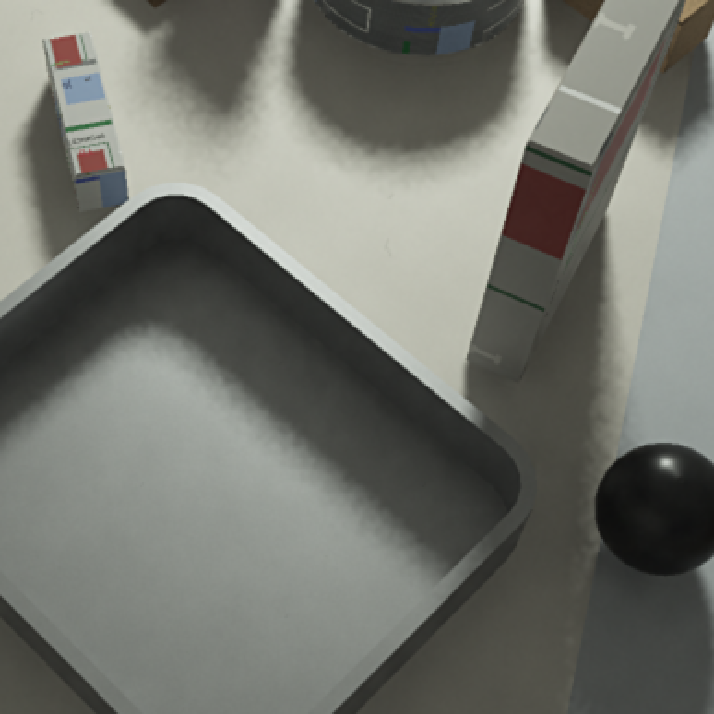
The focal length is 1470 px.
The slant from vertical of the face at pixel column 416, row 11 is 1 degree.
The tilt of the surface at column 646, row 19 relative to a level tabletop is 0 degrees.
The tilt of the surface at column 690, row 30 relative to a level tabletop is 89 degrees.
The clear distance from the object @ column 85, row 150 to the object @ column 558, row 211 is 0.129 metres.
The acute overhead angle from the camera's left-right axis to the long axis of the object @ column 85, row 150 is 74 degrees.
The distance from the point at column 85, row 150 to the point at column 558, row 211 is 0.173 metres.
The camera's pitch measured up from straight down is 31 degrees.
